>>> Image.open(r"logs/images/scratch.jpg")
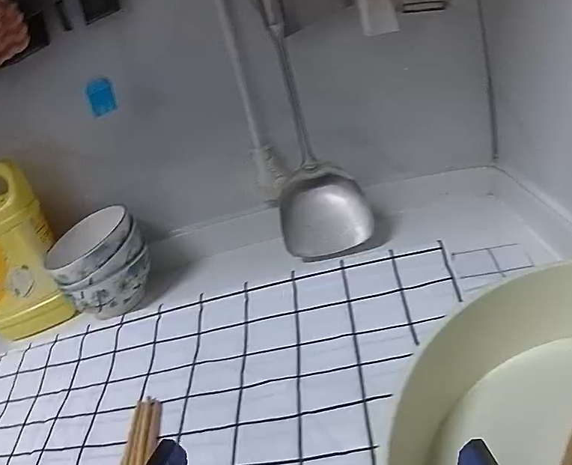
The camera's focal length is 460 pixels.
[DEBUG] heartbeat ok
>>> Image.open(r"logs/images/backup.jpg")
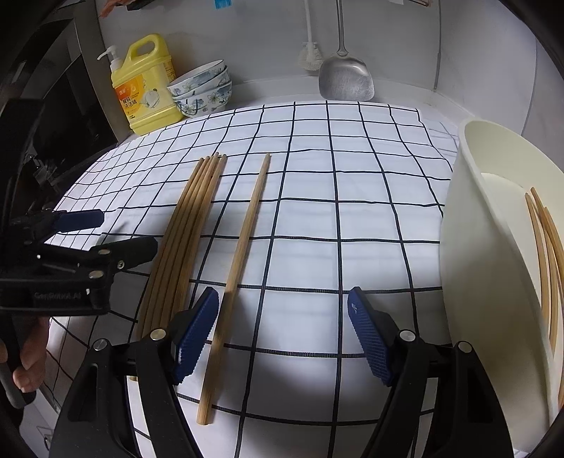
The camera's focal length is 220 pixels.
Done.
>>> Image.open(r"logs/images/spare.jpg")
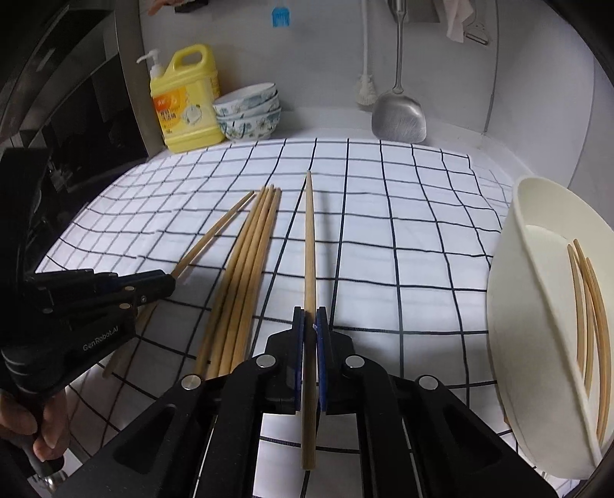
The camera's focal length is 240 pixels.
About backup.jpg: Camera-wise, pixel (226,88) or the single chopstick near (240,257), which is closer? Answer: The single chopstick near (240,257)
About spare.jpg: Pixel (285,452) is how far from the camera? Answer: 9.6 centimeters
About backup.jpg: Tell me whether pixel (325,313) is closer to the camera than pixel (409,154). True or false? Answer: True
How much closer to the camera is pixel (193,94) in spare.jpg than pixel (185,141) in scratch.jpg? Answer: 22.0 centimeters
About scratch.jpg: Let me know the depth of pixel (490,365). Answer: 25.7 centimeters
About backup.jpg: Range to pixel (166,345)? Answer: 6.6 centimeters
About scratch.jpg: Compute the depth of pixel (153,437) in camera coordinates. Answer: 31.2 centimeters
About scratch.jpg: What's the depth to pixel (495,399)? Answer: 23.9 centimeters
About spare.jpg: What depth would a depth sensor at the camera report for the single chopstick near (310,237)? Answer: 16.9 centimeters
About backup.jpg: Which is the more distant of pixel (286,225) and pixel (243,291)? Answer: Pixel (286,225)
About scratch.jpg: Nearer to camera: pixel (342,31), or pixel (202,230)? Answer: Pixel (342,31)
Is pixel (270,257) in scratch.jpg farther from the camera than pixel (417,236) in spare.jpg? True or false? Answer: True
